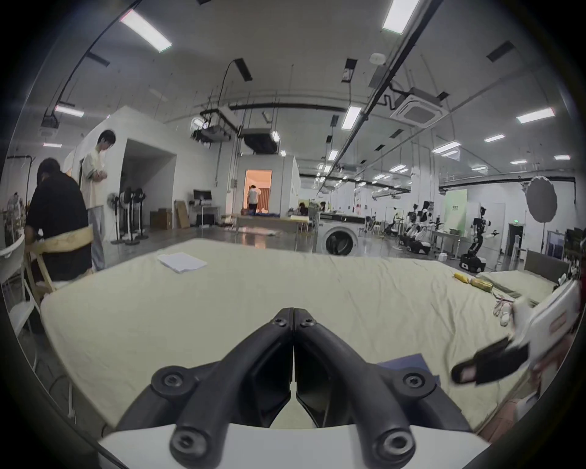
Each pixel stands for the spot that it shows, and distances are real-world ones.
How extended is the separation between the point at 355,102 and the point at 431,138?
3.909 m

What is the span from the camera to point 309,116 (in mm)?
6648

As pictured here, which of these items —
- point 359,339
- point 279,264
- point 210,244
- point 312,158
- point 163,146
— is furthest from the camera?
point 312,158

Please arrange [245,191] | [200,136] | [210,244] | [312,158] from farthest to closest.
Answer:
1. [312,158]
2. [245,191]
3. [200,136]
4. [210,244]

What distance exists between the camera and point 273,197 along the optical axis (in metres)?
6.771

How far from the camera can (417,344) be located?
29.9 cm

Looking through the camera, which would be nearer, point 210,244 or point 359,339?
point 359,339

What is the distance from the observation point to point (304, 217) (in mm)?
2044

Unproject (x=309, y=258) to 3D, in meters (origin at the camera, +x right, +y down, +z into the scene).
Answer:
(0.095, 0.139, 1.010)

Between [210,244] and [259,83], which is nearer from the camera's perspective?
[210,244]

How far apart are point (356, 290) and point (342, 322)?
22.0 cm

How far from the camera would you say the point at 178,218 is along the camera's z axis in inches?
177.72

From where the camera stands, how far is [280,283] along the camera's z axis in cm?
63.0

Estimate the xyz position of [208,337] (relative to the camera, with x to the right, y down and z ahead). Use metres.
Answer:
(-0.182, 0.219, 0.298)

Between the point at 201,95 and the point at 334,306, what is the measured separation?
7.969 metres

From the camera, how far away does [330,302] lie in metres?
0.521

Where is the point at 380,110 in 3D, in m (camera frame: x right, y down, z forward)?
(3.468, -4.982, 5.161)

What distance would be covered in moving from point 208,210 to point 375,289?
6.528 meters

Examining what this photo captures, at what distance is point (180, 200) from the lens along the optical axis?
4615mm

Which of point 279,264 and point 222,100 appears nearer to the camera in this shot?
point 279,264

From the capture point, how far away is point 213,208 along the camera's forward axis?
6121 millimetres

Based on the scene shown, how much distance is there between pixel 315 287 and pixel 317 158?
905.9cm

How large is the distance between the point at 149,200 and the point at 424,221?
8.449m
